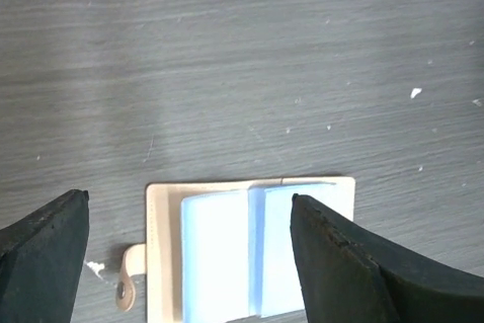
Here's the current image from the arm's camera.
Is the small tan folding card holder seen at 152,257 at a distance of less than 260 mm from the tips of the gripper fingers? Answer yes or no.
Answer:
yes
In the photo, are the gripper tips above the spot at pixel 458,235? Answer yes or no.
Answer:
yes
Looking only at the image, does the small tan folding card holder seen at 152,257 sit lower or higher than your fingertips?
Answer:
lower
